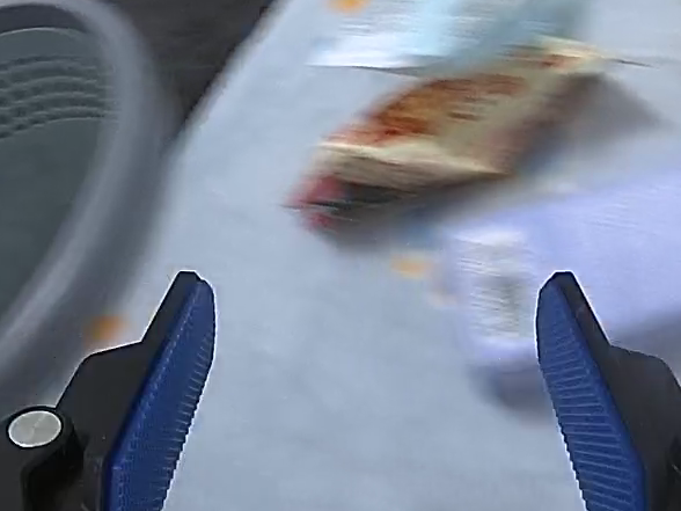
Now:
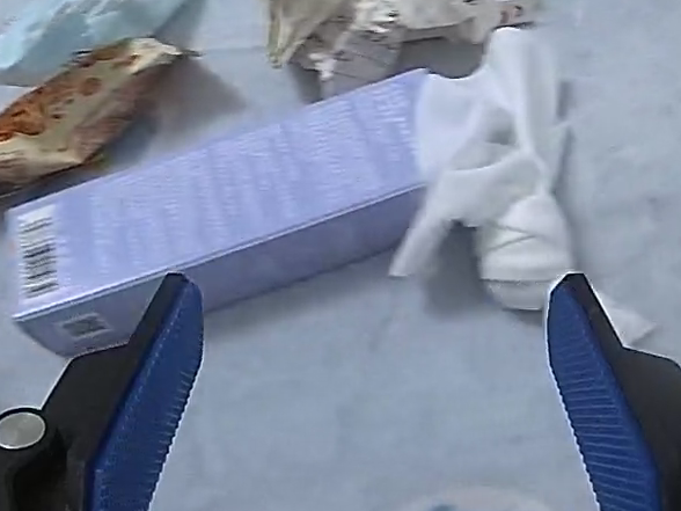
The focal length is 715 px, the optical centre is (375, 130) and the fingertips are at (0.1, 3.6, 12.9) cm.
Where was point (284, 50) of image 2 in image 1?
out of view
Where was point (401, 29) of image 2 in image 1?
out of view
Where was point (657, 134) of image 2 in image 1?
out of view
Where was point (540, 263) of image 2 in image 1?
out of view
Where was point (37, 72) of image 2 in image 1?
[464, 64]
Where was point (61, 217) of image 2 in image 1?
[535, 241]
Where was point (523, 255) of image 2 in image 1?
out of view
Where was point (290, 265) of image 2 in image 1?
out of view
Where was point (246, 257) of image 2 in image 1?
out of view
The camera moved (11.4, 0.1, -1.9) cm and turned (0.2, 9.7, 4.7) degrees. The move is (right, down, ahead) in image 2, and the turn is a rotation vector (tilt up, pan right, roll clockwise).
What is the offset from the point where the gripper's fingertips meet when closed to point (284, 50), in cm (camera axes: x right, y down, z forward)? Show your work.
In image 1: out of view, so can't triangulate
Depth by eye ≈ 26.1 cm
Right of the camera = (x − centre x) × depth / focal length = (284 − 375) × 26.1 / 715 = -3.3 cm
Down from the camera = (y − centre y) × depth / focal length = (50 − 130) × 26.1 / 715 = -2.9 cm
Offset = (right, down, depth) − fingertips = (-3.3, -2.9, 26.1) − (0.1, 3.6, 12.9) = (-3.4, -6.5, 13.2) cm
Between the fingers? no
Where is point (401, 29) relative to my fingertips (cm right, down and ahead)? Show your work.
In image 1: out of view, so can't triangulate
Depth by eye ≈ 25.0 cm
Right of the camera = (x − centre x) × depth / focal length = (401 − 375) × 25.0 / 715 = 0.9 cm
Down from the camera = (y − centre y) × depth / focal length = (29 − 130) × 25.0 / 715 = -3.5 cm
Offset = (right, down, depth) − fingertips = (0.9, -3.5, 25.0) − (0.1, 3.6, 12.9) = (0.8, -7.1, 12.1) cm
Between the fingers? no
